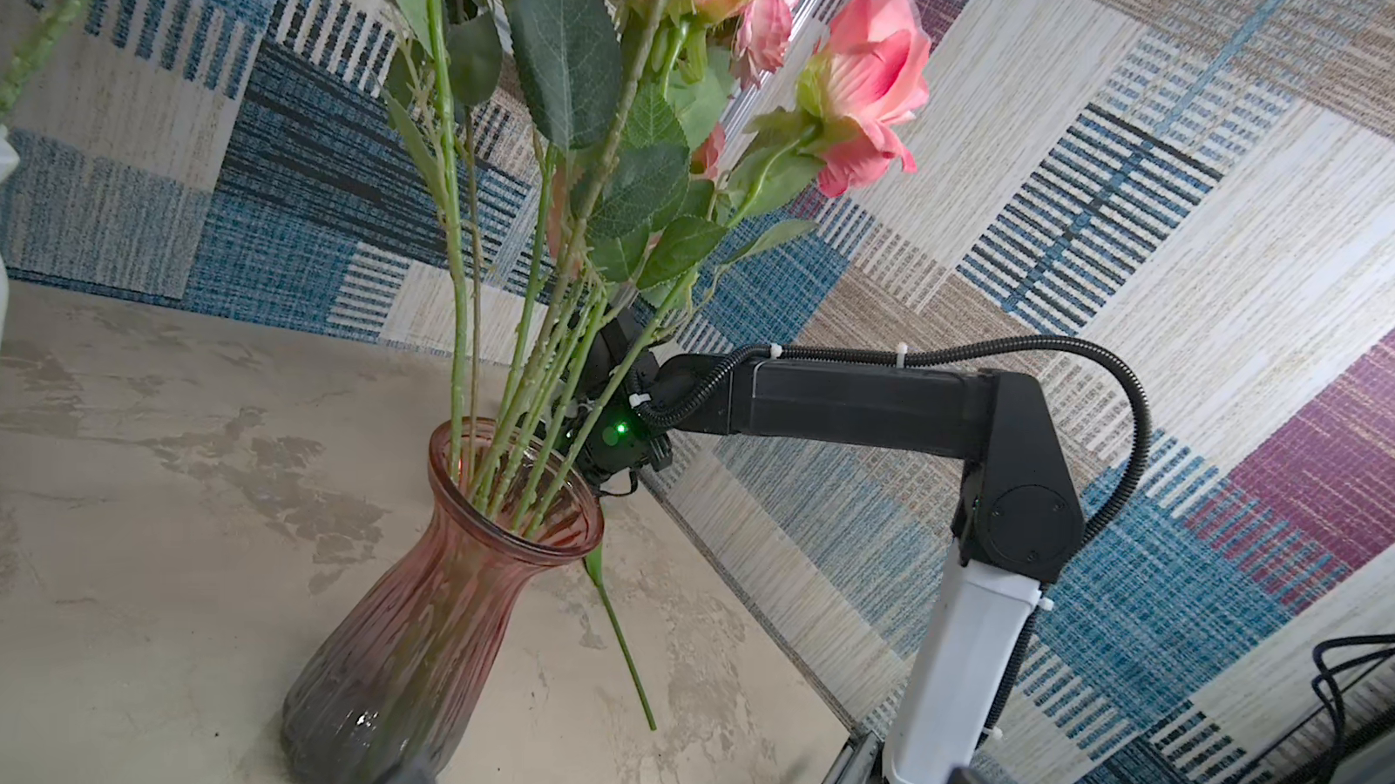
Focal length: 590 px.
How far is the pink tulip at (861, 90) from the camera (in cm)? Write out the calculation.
Real size ~ 6.1 cm
Edge pixels: (801, 105), (922, 76)
Apparent size = sqrt((922 - 801)**2 + (105 - 76)**2) = 124 px
Distance from the camera = focal length * real size / apparent size = 590 * 6.1 / 124 = 29.0 cm
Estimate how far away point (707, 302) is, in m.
0.959
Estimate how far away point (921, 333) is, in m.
0.776
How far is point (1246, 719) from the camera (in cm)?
61.8
